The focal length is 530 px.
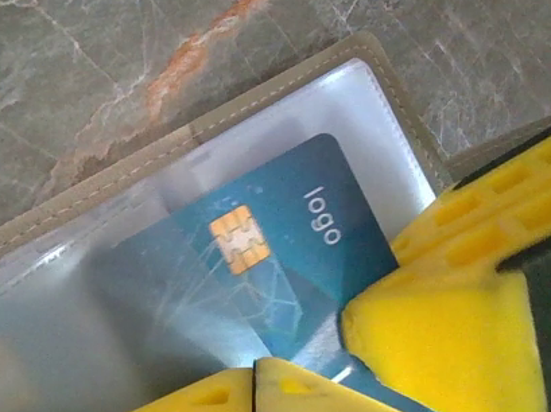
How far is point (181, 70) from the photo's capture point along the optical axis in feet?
0.361

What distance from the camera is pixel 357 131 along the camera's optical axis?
127 mm

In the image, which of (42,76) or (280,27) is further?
(280,27)

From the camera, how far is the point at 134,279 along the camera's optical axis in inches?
3.63

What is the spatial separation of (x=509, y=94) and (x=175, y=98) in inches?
4.52

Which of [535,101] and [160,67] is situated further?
[535,101]

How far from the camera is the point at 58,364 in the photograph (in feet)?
0.287

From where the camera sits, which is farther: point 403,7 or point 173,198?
point 403,7

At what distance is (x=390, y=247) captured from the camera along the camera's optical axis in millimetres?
110

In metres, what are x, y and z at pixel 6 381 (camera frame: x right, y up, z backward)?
(-0.044, -0.028, -0.084)

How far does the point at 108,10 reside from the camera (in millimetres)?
103

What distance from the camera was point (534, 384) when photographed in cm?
8.2

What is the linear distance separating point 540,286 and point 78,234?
0.075 meters

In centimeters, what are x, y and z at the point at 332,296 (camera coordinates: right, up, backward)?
(1.1, -1.8, -10.5)

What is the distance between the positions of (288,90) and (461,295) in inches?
2.48

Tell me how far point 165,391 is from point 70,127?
0.051m

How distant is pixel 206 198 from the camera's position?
9.7cm

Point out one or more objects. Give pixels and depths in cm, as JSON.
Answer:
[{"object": "sleeve", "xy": [263, 260], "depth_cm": 10.0}]
